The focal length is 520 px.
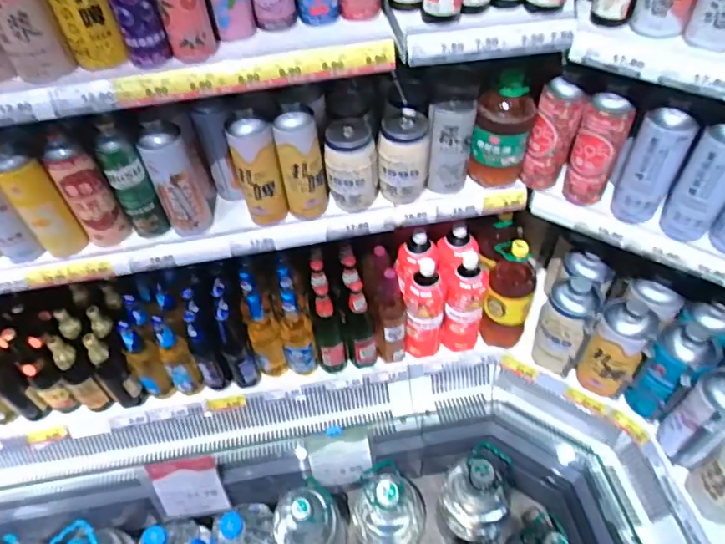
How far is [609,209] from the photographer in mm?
1107

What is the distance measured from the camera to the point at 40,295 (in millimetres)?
1251

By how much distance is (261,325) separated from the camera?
1184mm

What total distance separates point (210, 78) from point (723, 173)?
872mm

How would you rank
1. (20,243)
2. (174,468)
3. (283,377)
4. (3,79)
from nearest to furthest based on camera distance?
(3,79)
(20,243)
(174,468)
(283,377)

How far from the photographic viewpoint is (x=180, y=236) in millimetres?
1064

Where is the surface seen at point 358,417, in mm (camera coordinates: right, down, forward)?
(-11, 375, 1348)

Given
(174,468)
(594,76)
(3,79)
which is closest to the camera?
(3,79)

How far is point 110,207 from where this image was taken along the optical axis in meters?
1.00

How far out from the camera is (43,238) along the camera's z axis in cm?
100.5

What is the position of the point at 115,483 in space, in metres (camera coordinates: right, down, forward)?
(-0.587, 0.502, 1.225)

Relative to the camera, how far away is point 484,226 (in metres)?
1.25

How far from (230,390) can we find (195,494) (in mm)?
253

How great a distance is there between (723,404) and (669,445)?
0.19 m

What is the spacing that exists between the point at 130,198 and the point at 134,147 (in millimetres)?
119

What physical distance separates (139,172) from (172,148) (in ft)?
0.28

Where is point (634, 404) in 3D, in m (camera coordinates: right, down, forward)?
(0.670, 0.326, 1.307)

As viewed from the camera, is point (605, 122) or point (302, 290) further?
point (302, 290)

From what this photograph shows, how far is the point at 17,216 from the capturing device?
0.95 meters

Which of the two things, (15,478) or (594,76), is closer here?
(594,76)

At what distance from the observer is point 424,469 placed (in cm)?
152.6

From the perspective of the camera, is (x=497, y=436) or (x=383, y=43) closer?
(x=383, y=43)

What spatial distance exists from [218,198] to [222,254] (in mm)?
134
